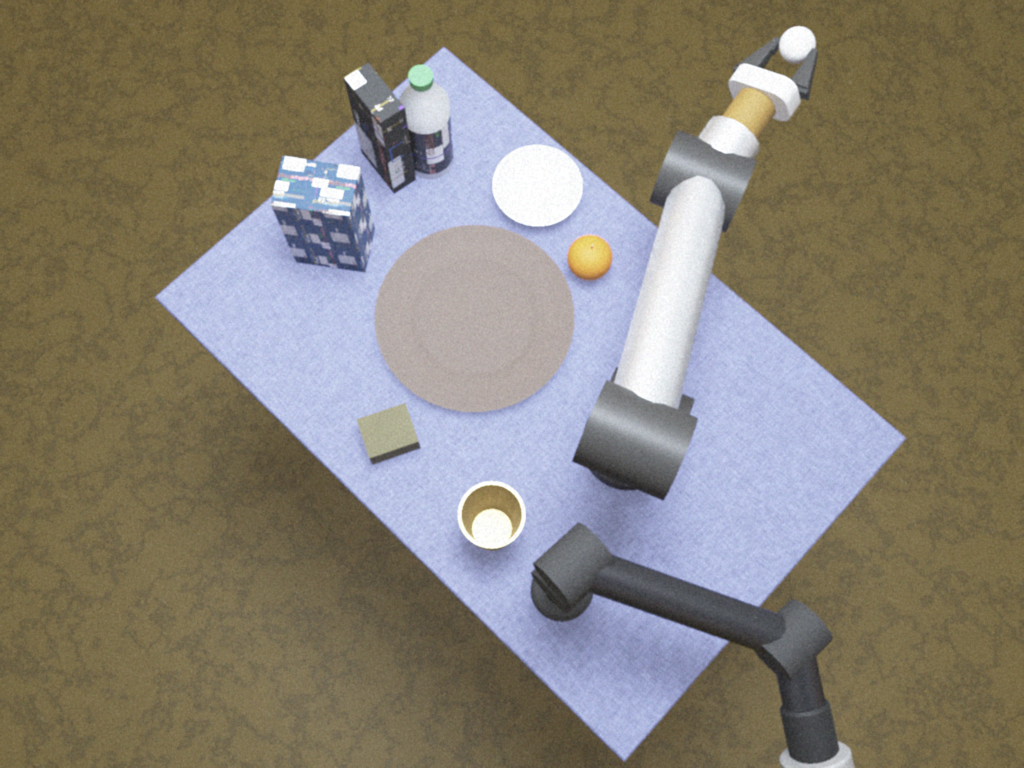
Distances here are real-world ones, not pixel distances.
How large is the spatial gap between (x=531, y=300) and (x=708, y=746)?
114.4cm

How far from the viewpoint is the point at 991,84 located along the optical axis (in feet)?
8.447

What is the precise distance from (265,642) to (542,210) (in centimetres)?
117.2

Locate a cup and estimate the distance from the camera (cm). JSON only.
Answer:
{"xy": [491, 515], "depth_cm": 133.1}

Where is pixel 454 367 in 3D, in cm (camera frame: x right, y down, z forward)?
(-7.6, -2.2, 139.0)

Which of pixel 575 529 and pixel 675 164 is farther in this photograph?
pixel 675 164

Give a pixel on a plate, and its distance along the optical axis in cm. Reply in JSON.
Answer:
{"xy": [474, 318], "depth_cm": 141.1}

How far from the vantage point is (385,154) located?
1.369m

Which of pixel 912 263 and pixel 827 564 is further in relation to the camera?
pixel 912 263

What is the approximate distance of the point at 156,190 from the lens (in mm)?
2456

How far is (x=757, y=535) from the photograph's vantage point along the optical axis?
52.46 inches

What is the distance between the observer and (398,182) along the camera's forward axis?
1.449 metres

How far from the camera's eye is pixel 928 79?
2.576 meters

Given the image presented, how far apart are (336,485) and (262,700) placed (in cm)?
46.0

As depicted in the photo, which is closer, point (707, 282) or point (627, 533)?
point (707, 282)

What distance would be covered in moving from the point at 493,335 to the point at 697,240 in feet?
1.145

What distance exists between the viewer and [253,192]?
2.458 m

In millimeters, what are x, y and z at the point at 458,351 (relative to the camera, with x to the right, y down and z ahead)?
(-71, -43, 1397)

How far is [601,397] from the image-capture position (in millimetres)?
1024
